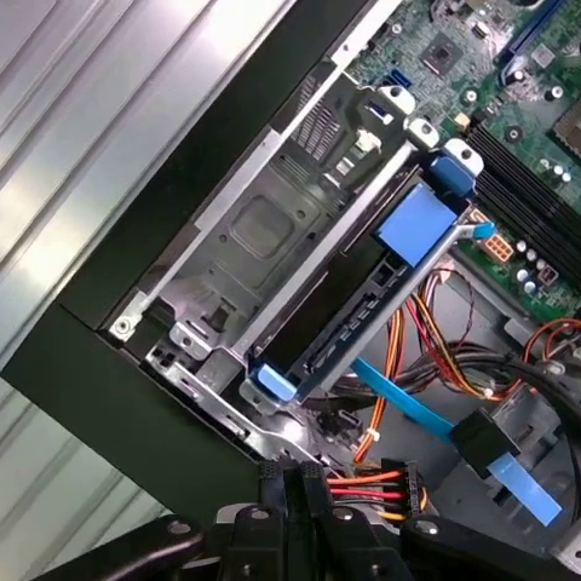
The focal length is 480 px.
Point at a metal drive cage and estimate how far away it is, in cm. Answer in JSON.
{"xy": [254, 247], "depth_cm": 33.9}
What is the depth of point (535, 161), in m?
0.322
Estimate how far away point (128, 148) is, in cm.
33.7
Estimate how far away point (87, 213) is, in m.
0.341
